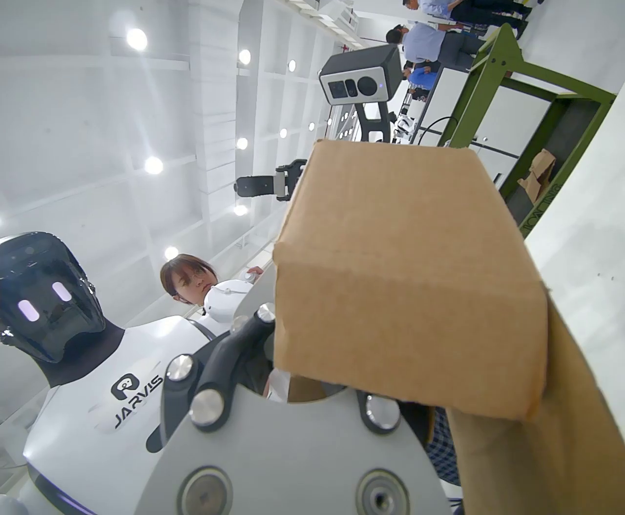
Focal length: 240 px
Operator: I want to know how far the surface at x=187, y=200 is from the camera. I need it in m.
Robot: 4.09 m.
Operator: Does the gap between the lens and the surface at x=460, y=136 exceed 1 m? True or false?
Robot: False.
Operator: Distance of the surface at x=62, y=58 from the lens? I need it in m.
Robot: 2.15 m.
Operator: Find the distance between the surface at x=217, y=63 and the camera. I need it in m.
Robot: 3.49 m.
